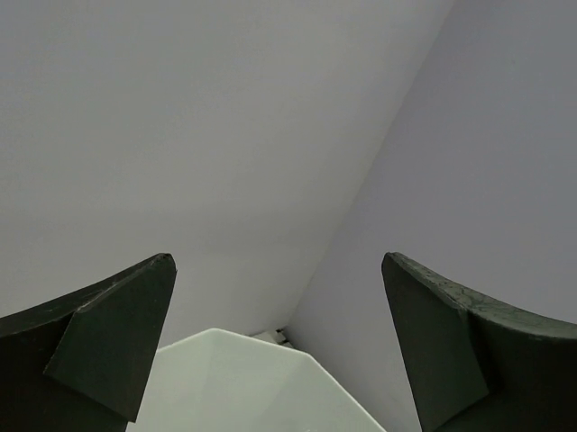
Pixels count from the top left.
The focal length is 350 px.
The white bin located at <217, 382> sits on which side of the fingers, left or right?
left
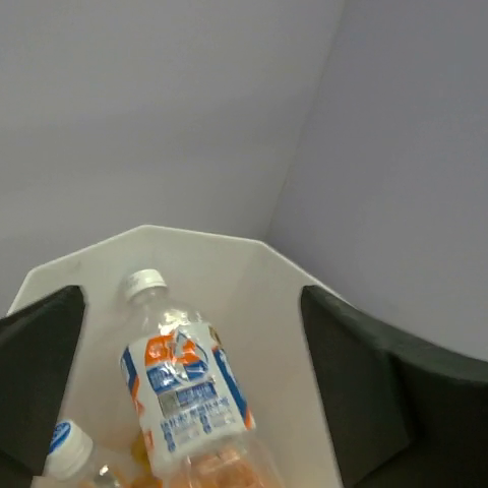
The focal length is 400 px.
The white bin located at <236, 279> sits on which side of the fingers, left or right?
right
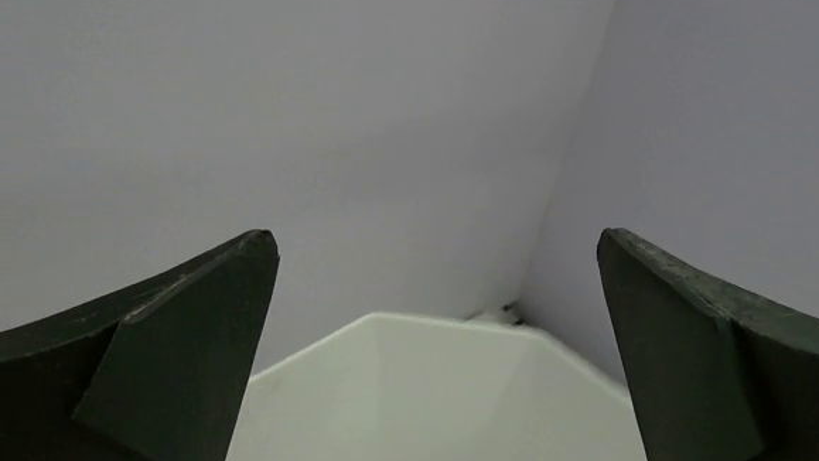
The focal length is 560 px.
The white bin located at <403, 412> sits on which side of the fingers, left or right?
left
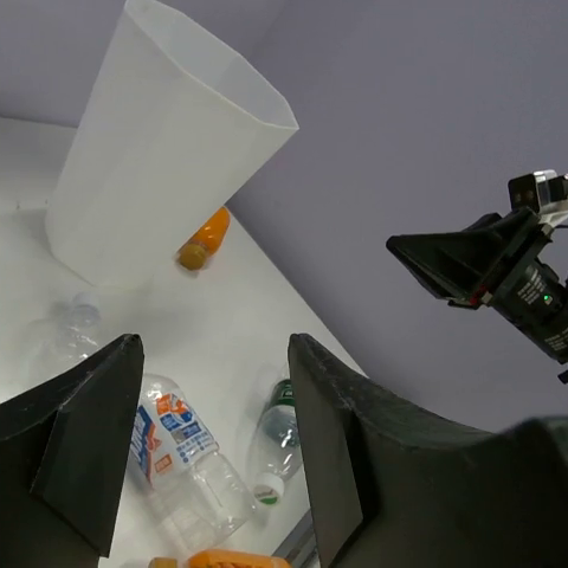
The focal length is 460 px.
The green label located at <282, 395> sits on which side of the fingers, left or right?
right
